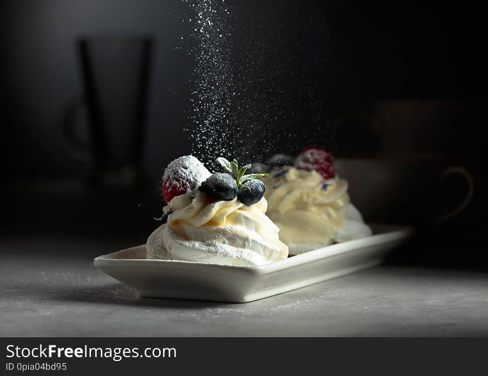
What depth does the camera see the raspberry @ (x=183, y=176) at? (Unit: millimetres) Roughly 657 mm from the viewpoint.
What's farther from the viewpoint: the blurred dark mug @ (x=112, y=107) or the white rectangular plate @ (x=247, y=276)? Farther: the blurred dark mug
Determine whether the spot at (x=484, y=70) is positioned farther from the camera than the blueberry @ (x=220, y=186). Yes.
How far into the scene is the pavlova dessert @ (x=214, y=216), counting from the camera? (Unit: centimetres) I'd estimate 64.4 cm.
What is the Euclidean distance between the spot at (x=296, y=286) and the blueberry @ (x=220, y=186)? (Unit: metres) Somewhere around 0.069 m.
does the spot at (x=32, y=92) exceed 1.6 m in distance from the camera No.
